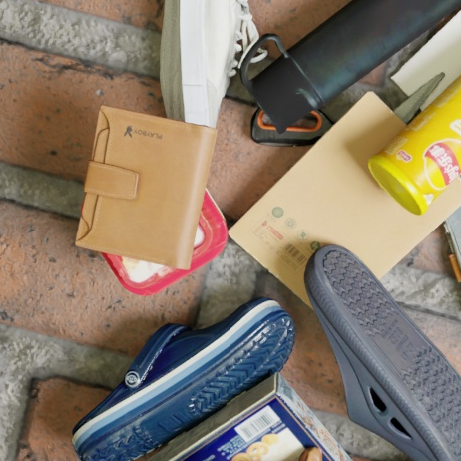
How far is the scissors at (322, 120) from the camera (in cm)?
93.0
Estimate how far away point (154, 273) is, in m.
0.84
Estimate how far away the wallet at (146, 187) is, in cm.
81.8
